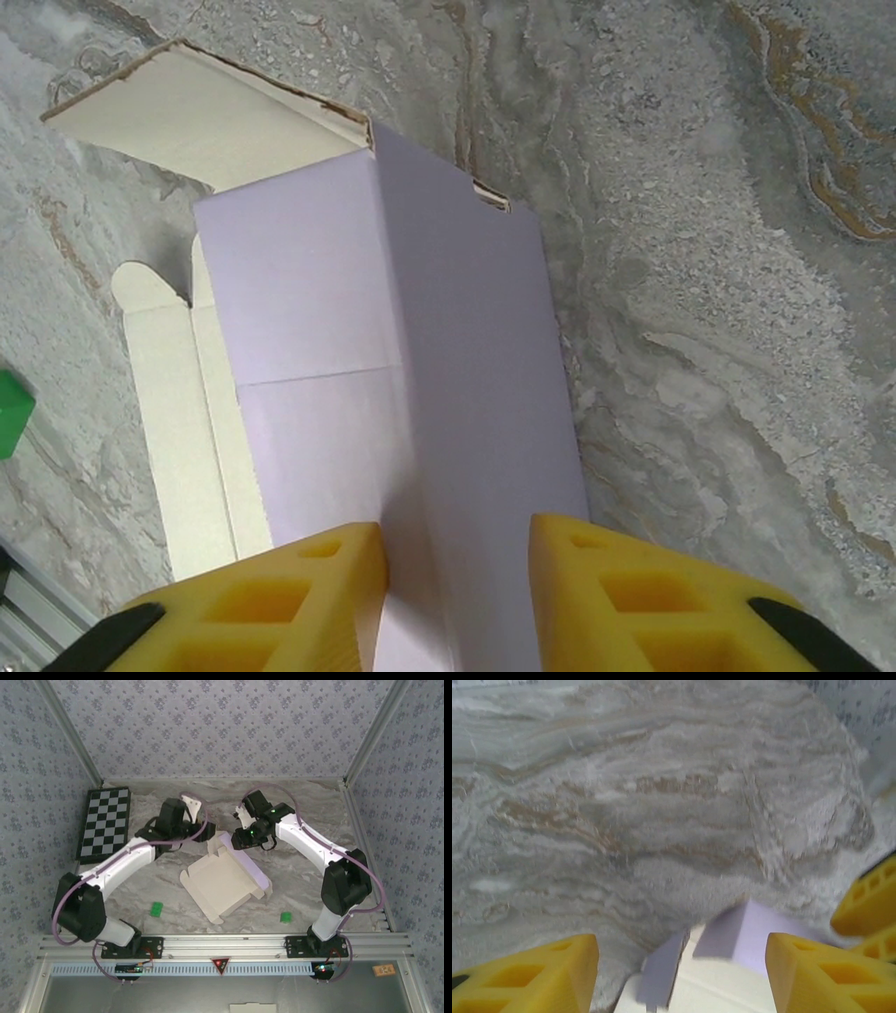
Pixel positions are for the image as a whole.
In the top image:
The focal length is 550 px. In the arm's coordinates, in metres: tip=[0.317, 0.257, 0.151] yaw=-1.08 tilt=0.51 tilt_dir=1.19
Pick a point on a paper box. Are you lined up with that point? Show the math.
Paper box: at (394, 322)
Going straight down, the gripper lands at: (462, 536)
Offset right in the image ≈ -0.008 m
Offset up in the image ≈ 0.038 m
Image right, in the arm's axes = (cos(yaw), sin(yaw)) = (cos(-1.08), sin(-1.08)) = (0.471, -0.882)
Image up, in the arm's axes = (-sin(yaw), cos(yaw)) = (0.882, 0.471)
Move = offset right × image right + offset up × image up = -0.008 × (0.471, -0.882) + 0.038 × (0.882, 0.471) = (0.030, 0.025) m
Goal = tip + move = (0.317, 0.257) + (0.030, 0.025) = (0.347, 0.282) m
Distance to move = √(0.030² + 0.025²) = 0.039 m
Lined up (within 0.02 m)? 0.039 ≥ 0.02, so no
